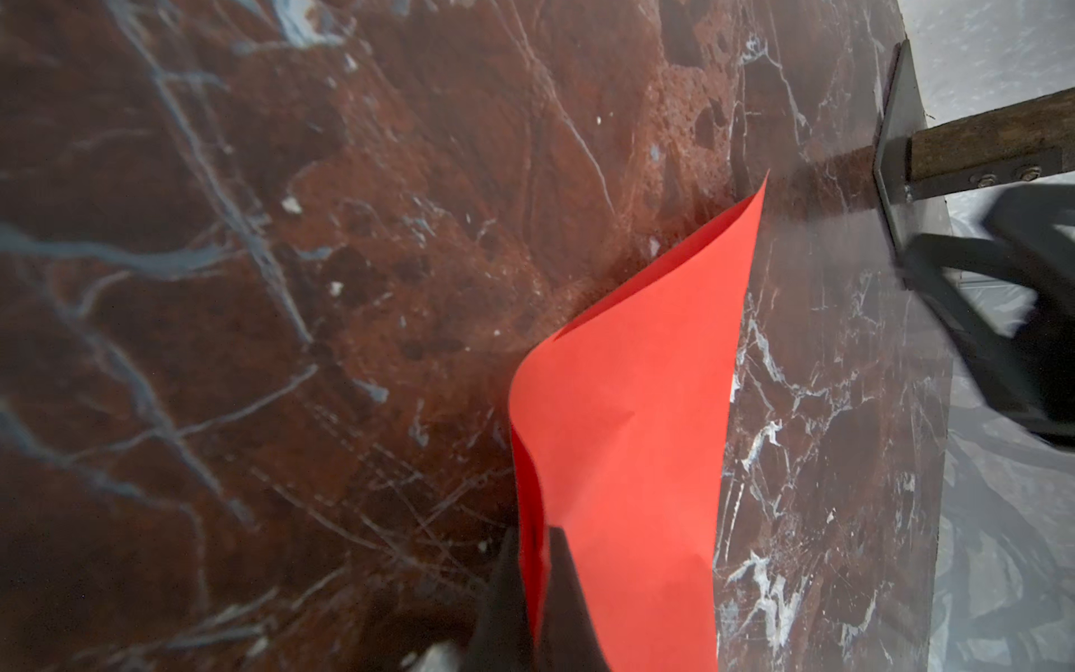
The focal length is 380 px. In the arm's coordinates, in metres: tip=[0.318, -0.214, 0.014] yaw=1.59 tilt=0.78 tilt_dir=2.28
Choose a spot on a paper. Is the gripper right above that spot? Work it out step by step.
Paper: at (621, 390)
Spot straight below the gripper: (521, 535)
Gap right in the picture ~ 0.033 m
Gap up in the picture ~ 0.034 m
Picture right, in the arm's axes = (cos(yaw), sin(yaw)) = (cos(1.59), sin(1.59)) = (-0.019, 1.000)
Picture up, in the arm's axes = (-sin(yaw), cos(yaw)) = (-1.000, -0.019)
Move = gap right * picture right + gap up * picture up = 0.033 * (-0.019, 1.000) + 0.034 * (-1.000, -0.019) = (-0.035, 0.032) m
Goal = tip + move = (0.318, -0.214) + (-0.035, 0.032) = (0.283, -0.182) m
Length of the move = sqrt((-0.035)**2 + 0.032**2) = 0.047 m
Lined up (within 0.02 m)? 0.047 >= 0.02, so no
